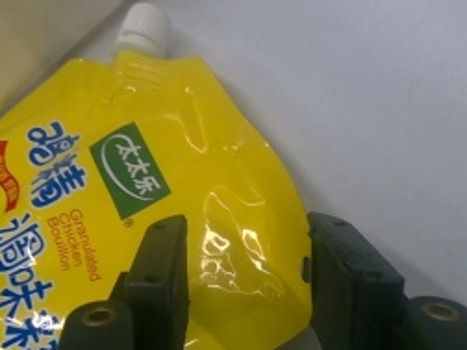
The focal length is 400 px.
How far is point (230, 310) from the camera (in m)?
0.110
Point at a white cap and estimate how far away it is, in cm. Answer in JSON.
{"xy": [145, 28], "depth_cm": 15.8}
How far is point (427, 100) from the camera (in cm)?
13.1
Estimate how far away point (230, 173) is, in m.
0.129
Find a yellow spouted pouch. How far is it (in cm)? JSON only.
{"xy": [126, 149], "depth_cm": 14.3}
